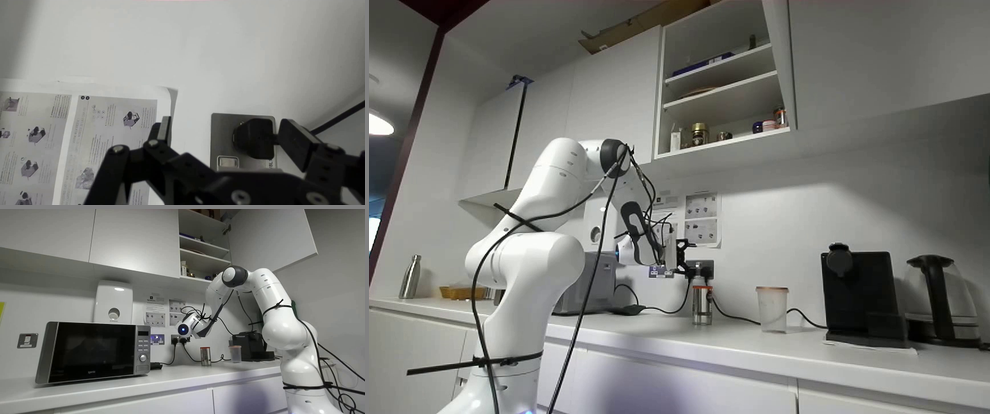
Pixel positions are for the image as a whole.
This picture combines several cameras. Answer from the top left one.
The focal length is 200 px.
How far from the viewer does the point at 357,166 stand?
0.10 m

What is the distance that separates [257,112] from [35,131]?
1.028 ft

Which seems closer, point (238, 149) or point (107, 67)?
point (238, 149)

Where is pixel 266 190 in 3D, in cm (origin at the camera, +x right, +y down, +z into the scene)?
(3.5, 3.5, 7.7)

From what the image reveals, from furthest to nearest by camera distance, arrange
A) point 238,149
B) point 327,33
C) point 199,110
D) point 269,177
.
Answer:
1. point 327,33
2. point 199,110
3. point 238,149
4. point 269,177

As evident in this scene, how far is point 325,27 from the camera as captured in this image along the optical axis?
301 millimetres

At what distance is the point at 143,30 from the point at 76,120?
0.17 metres

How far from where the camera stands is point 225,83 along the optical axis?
0.935 ft

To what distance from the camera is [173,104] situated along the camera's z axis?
0.918ft

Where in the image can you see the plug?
(255, 139)

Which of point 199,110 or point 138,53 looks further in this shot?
point 138,53

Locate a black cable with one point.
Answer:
[338, 118]

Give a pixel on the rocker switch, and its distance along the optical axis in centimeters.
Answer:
(228, 161), 25.9 centimeters

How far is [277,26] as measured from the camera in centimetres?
30.5

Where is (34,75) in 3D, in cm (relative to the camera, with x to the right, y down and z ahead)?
(-22.0, -4.0, 29.6)

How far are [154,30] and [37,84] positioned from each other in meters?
0.19

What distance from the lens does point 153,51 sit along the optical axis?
301mm

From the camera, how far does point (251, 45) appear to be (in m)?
0.30

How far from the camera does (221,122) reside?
271mm

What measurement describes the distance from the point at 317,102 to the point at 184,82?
0.19 meters
